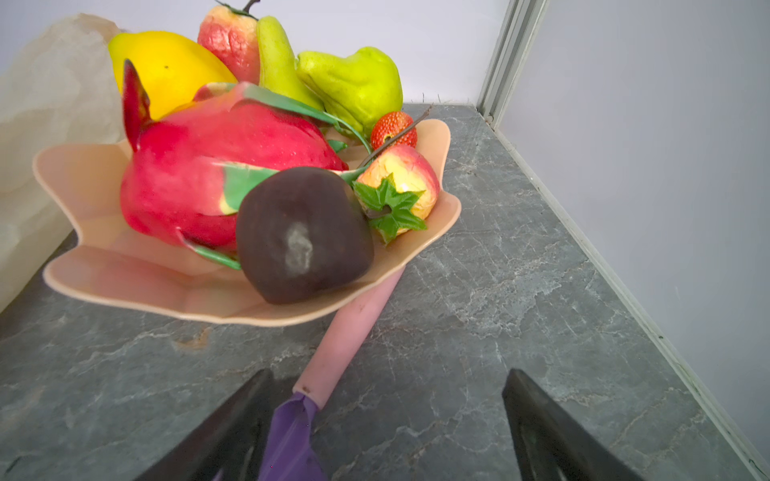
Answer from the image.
An arrow in the image starts at the small red strawberry at [393, 128] and ends at the yellow citrus. Ignoring vertical movement, which way does it point, left or right?

left

If the dragon fruit at [200, 175] gets towed away from the middle of the image, which side goes first, left or right?

left

Reading across the image the way English is read, which one comes later, the dark round fruit at [304, 233] or the yellow citrus?

the dark round fruit

After mirroring the image left-to-right, which would appear higher, the yellow citrus or the dark round fruit at [304, 233]?

the yellow citrus

Suppose a grasp at the current spot misses the dragon fruit at [200, 175]. Seen from the camera, which side of the dragon fruit at [200, 175] did the empty grasp land on, right or left?

right

